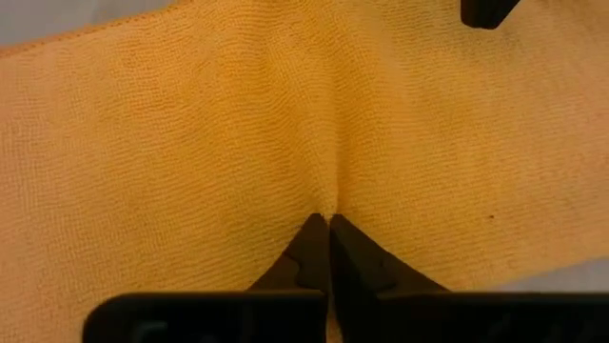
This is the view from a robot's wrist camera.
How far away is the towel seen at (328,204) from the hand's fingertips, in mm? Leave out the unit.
8
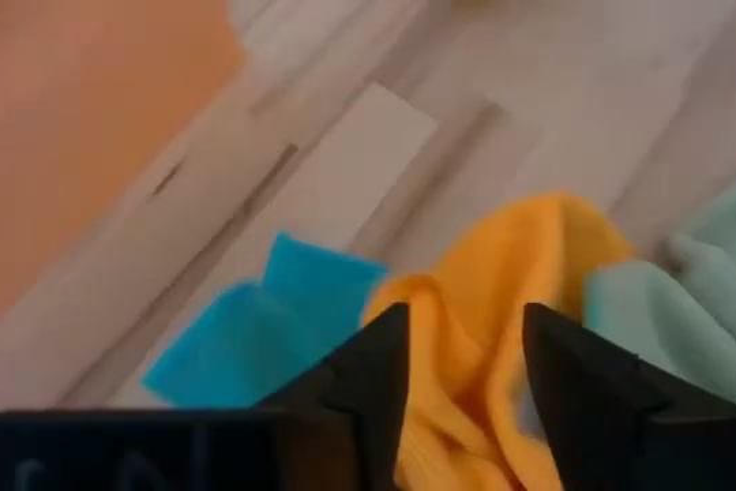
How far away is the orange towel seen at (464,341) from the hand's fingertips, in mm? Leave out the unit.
58
